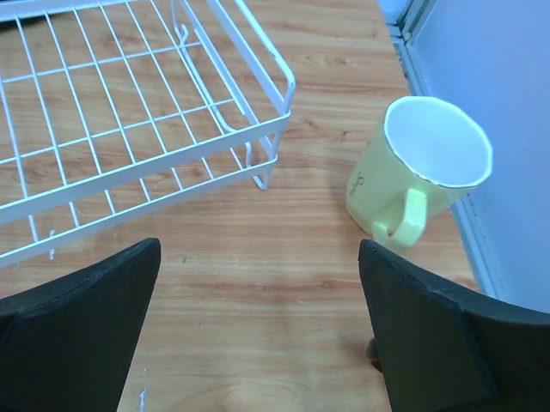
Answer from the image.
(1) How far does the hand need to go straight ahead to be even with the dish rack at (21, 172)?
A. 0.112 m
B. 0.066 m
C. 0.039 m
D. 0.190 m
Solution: A
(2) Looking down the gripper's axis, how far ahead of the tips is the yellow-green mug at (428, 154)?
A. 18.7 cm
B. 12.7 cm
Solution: B
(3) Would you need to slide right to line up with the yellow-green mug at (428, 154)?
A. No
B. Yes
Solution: B
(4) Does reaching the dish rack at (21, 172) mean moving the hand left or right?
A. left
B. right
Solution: A
